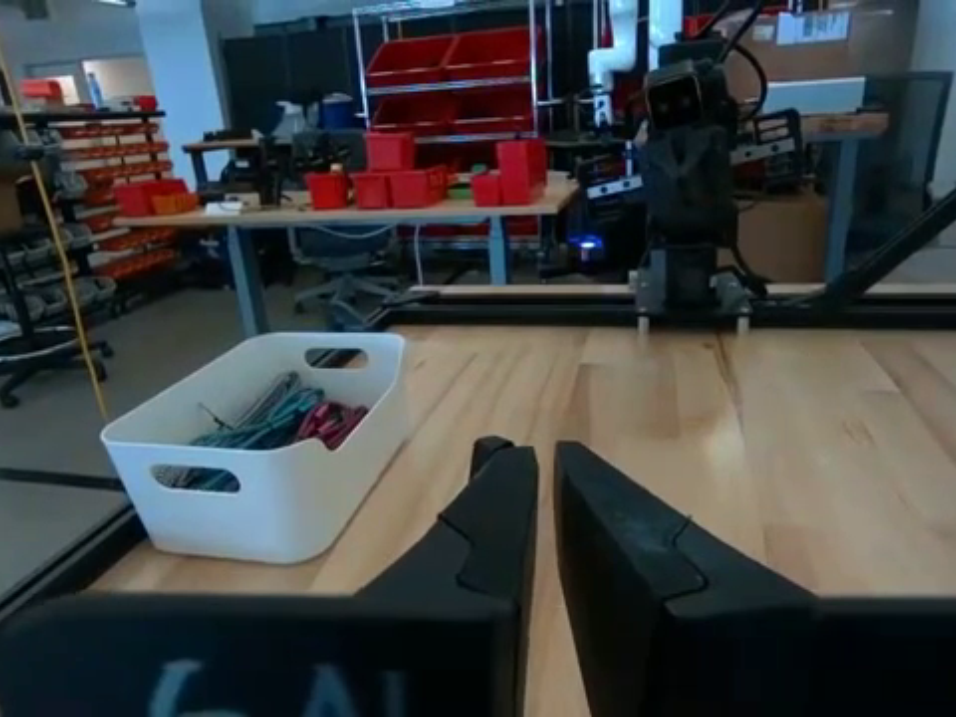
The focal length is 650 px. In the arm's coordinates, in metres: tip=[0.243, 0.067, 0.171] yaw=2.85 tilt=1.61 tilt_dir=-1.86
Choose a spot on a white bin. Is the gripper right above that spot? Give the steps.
White bin: at (271, 524)
Spot straight below the gripper: below the picture
Error right in the picture ≈ -0.153 m
Error up in the picture ≈ 0.230 m
Picture right, in the arm's axes = (cos(yaw), sin(yaw)) = (cos(2.85), sin(2.85)) = (-0.958, 0.287)
Picture up, in the arm's axes = (-sin(yaw), cos(yaw)) = (-0.287, -0.958)
Move = error right · picture right + error up · picture up = -0.153 · (-0.958, 0.287) + 0.230 · (-0.287, -0.958) = (0.081, -0.264) m
New position = tip + move = (0.243, 0.067) + (0.081, -0.264) = (0.324, -0.197) m
Length of the move = √(0.081² + (-0.264)²) = 0.276 m
Lined up (within 0.02 m)? 0.276 ≥ 0.02, so no
